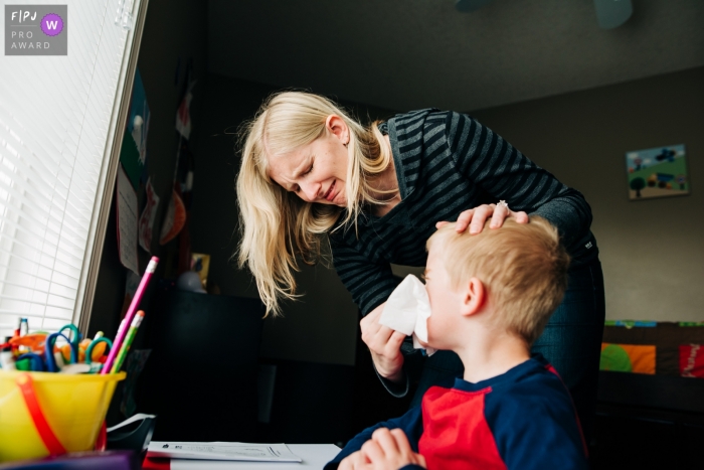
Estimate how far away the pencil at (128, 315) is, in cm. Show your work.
Edges: (156, 256), (102, 374)
Actual size across the view ≈ 12.7 cm
Size in the image = √((156 − 102)² + (374 − 256)²) = 130 px
Focal length ≈ 510 px
Distance = focal length × actual size ÷ size in the image = 510 × 12.7 ÷ 130 = 49.8 cm
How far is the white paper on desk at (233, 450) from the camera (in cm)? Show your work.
Edges: (147, 449), (295, 454)
Actual size across the view ≈ 20.5 cm
Size in the image = √((295 − 147)² + (454 − 449)²) = 148 px
Distance = focal length × actual size ÷ size in the image = 510 × 20.5 ÷ 148 = 70.6 cm
